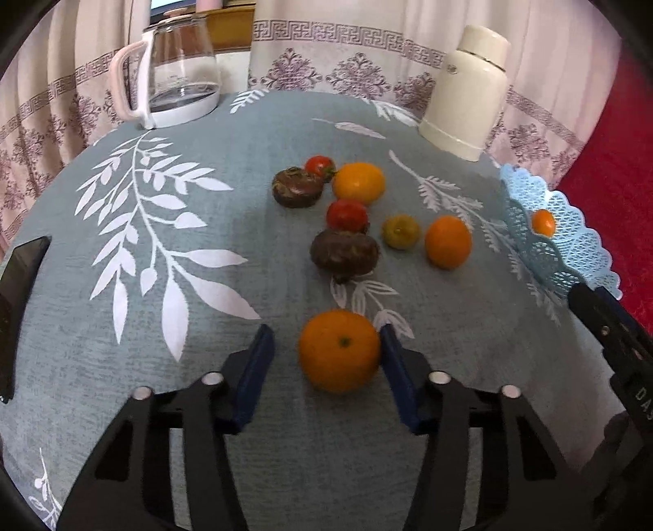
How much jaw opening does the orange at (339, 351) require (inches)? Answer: 1.4 in
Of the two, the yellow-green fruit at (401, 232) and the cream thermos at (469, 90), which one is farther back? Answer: the cream thermos
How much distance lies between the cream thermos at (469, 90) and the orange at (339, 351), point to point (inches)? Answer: 16.2 in
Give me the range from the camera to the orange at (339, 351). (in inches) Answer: 3.9 in
